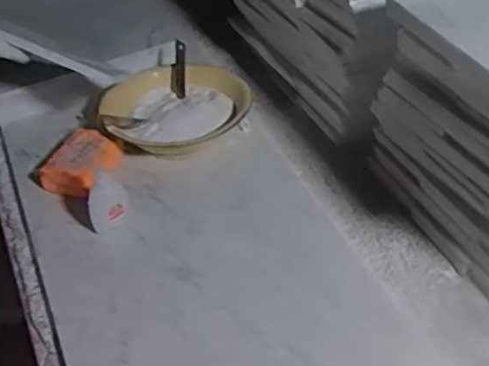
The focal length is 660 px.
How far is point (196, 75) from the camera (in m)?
0.846
